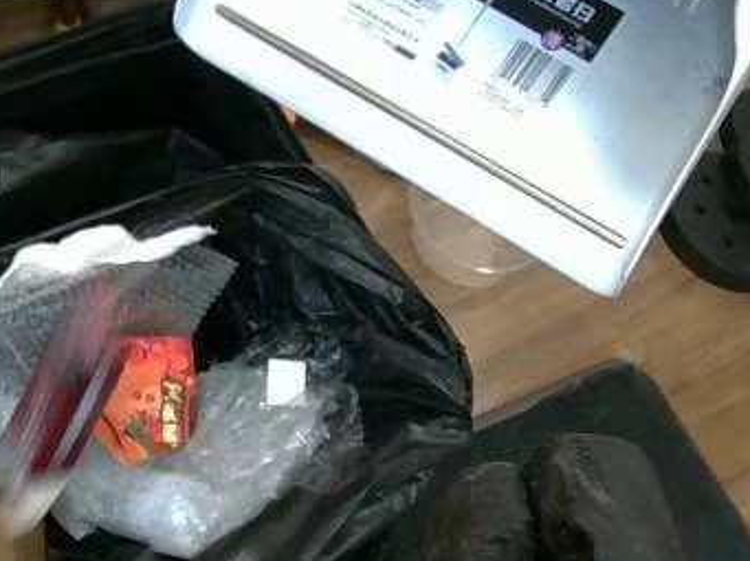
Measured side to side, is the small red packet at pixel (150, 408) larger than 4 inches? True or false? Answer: false
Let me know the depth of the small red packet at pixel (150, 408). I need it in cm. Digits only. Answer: 62.8
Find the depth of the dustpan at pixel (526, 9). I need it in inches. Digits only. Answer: 16.9
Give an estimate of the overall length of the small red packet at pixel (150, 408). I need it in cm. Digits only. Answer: 8.8
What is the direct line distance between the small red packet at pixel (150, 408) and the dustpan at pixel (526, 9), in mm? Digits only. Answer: 383
